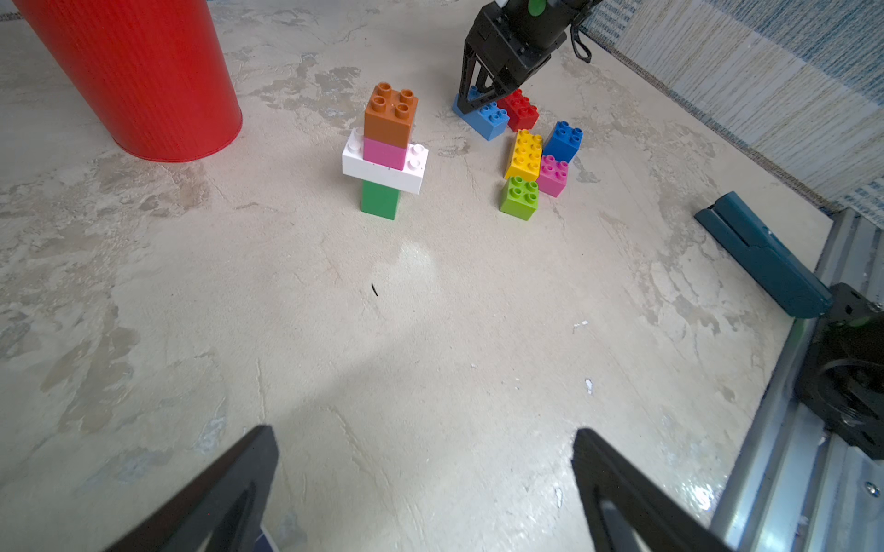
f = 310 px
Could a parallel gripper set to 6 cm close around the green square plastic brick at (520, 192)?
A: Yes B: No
A
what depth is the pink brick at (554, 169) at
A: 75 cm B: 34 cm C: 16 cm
B
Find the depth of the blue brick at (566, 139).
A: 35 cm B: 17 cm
A
